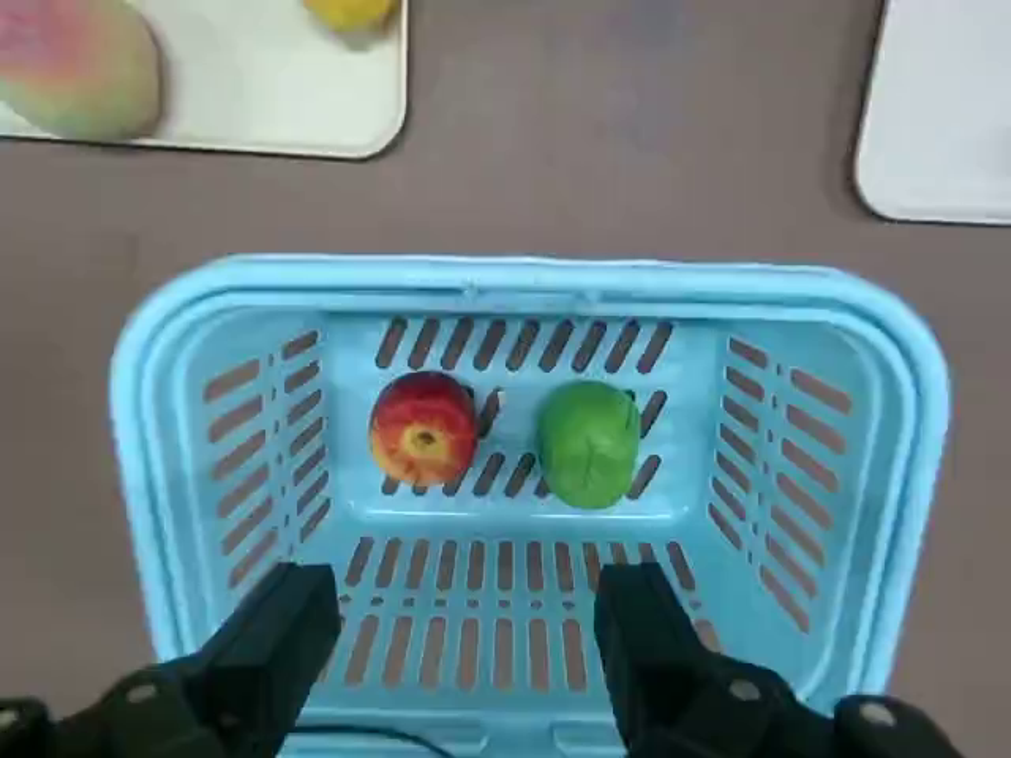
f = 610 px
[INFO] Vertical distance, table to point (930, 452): 0.176 meters.
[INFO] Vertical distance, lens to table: 0.395 meters.
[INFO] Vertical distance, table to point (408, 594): 0.075 meters.
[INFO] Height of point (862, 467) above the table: 0.157 meters.
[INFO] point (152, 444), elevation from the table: 0.173 meters.
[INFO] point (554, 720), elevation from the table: 0.160 meters.
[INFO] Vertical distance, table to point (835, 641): 0.160 meters.
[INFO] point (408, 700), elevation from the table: 0.150 meters.
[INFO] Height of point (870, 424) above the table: 0.158 meters.
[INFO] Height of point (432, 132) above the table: 0.000 meters.
